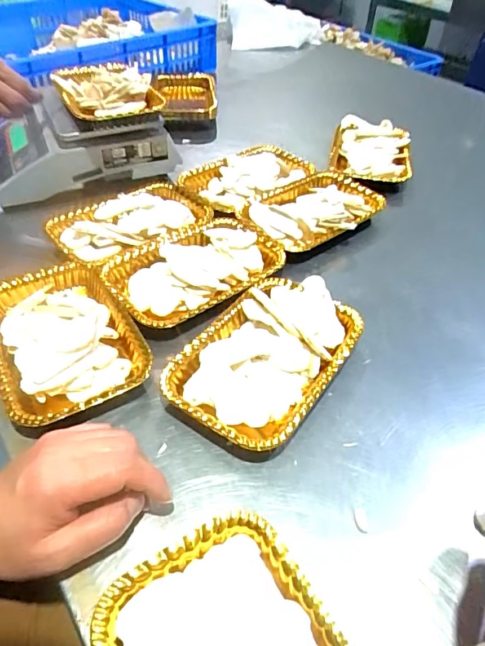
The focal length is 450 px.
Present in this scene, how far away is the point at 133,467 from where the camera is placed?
0.281 m

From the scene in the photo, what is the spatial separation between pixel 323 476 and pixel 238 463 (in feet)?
0.217

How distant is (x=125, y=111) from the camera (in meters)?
0.583

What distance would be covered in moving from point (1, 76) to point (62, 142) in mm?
91

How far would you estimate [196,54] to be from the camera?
98.6cm

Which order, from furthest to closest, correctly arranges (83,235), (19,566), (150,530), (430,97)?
(430,97) → (83,235) → (150,530) → (19,566)

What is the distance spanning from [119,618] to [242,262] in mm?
349

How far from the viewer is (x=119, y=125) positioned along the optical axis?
562mm

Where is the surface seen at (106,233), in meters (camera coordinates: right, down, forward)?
(-0.156, -0.103, 0.519)

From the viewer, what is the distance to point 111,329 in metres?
0.434

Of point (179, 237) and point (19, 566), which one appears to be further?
point (179, 237)

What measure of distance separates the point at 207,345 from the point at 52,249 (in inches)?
10.16

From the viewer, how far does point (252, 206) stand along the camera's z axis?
572 millimetres

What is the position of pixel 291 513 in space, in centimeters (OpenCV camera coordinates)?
(3.5, 13.8, 32.6)

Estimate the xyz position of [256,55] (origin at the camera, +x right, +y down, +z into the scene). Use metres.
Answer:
(0.040, -0.742, 1.246)

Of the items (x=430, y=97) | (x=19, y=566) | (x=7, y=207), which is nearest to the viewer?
(x=19, y=566)

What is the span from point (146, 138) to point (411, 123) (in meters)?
0.884

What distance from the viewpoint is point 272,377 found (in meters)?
0.405

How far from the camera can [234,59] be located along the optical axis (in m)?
1.293

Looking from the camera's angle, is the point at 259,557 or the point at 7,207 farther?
the point at 7,207

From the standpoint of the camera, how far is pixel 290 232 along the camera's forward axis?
546 millimetres

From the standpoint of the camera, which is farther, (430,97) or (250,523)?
(430,97)

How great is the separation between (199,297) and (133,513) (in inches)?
9.08
